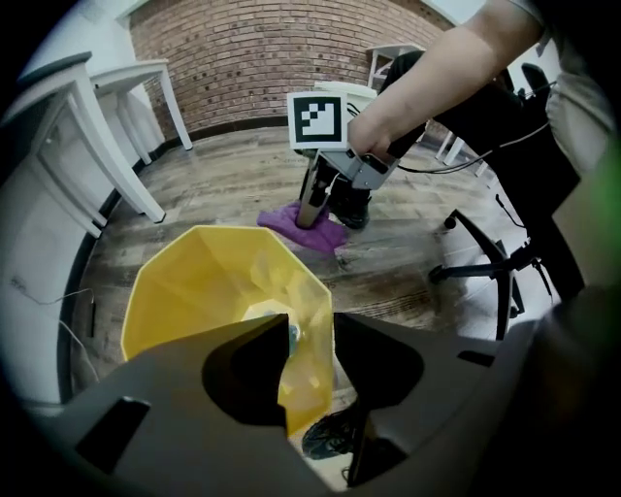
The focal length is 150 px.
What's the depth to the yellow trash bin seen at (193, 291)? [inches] 5.7 inches
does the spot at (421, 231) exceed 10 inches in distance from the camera yes
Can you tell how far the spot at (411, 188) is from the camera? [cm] 70.9 centimeters
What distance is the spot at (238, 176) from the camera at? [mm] 663 millimeters
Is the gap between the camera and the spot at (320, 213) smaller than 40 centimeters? yes
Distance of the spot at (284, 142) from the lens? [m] 0.897 meters
